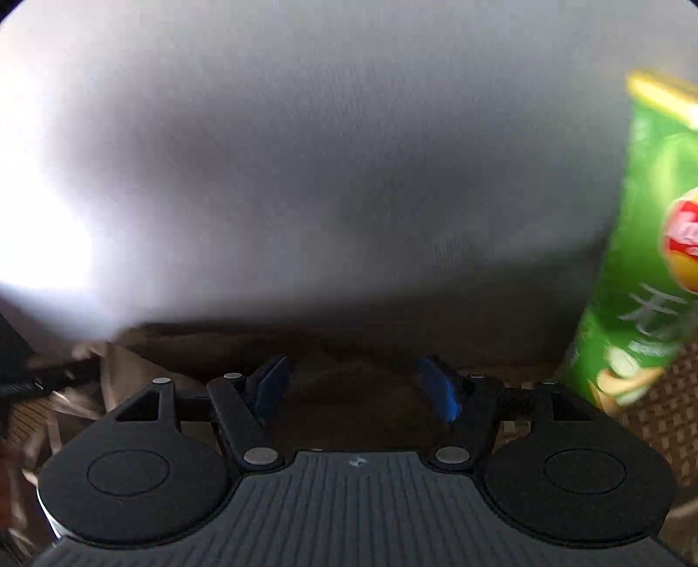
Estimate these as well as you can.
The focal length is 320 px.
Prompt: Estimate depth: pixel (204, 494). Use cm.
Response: 4.4

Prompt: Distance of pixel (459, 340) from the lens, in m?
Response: 0.206

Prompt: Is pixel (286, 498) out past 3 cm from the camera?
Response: yes

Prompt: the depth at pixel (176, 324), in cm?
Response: 21.4

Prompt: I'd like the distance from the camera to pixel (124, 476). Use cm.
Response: 4.3

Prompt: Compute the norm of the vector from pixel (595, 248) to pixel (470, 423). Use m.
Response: 0.156

